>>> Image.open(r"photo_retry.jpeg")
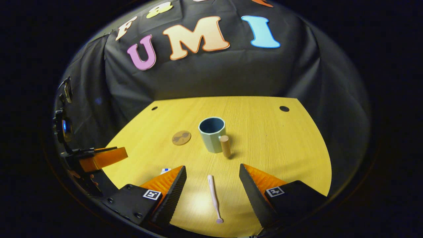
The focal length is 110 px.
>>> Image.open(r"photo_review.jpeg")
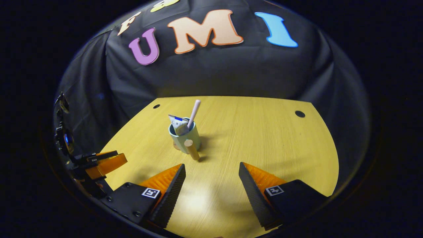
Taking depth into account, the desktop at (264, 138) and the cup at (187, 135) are 250mm apart.
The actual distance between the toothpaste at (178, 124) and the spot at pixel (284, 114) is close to 442mm.
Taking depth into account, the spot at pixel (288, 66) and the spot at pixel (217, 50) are 354mm apart.
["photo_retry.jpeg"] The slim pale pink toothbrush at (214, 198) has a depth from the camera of 189mm.
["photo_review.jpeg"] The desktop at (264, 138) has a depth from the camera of 327mm.
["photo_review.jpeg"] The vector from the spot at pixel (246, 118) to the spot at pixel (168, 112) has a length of 423mm.
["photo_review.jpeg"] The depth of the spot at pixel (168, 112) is 573mm.
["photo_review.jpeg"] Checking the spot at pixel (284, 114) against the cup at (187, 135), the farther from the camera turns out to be the spot at pixel (284, 114).
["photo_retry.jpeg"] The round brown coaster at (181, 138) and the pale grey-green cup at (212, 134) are 187mm apart.
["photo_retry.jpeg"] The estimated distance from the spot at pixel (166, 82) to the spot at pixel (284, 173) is 810mm.
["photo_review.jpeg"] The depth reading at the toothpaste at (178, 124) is 240mm.
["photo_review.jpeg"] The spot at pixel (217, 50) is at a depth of 383mm.
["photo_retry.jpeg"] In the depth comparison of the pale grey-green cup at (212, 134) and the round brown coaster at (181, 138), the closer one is the pale grey-green cup.
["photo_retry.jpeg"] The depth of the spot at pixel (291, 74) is 438mm.
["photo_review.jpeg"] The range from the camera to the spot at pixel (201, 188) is 232mm.
